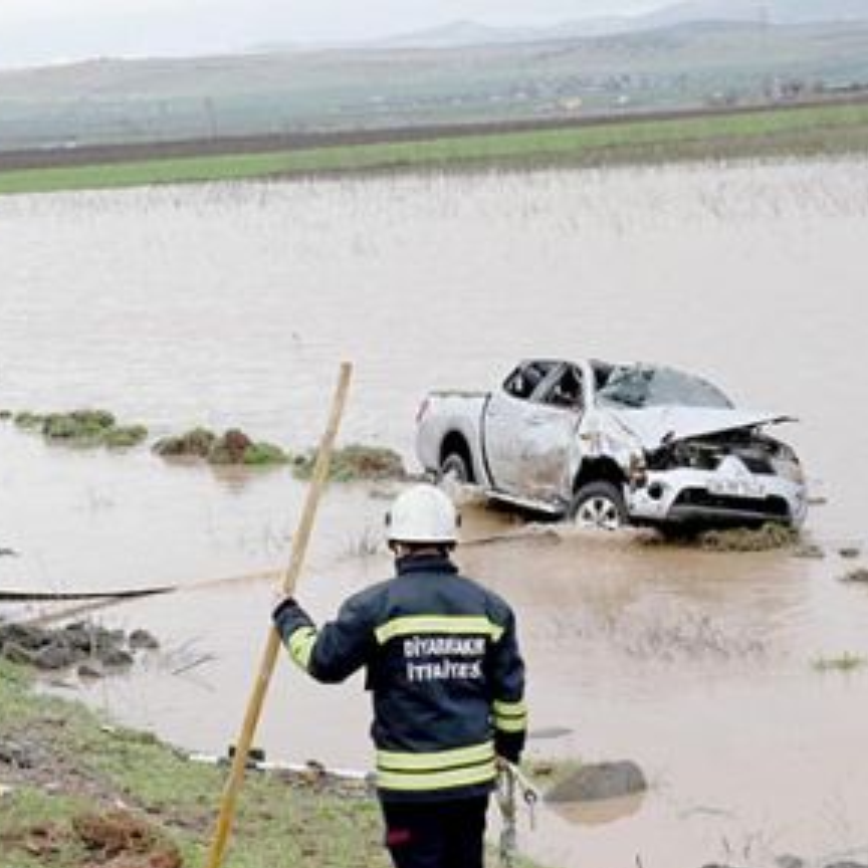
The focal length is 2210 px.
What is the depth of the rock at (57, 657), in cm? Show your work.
Opposite edges: (34, 655), (79, 659)
Real size: about 29.9 cm
Size in pixels = sqrt((79 - 34)^2 + (659 - 655)^2) = 45 px
Distance from the camera = focal length * real size / size in pixels = 2210 * 29.9 / 45 = 1468.4 cm
